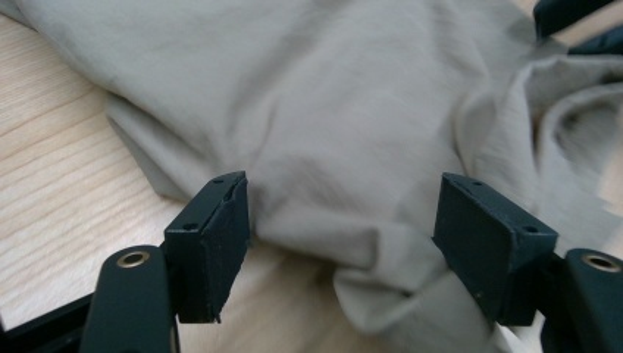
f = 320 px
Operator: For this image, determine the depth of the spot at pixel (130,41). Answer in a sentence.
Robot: The image puts the spot at pixel (130,41) at a depth of 148 mm.
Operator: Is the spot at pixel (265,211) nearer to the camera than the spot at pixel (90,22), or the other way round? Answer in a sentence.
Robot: Measured from the camera, the closer of the spot at pixel (90,22) and the spot at pixel (265,211) is the spot at pixel (265,211).
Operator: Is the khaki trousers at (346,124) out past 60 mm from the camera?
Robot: yes
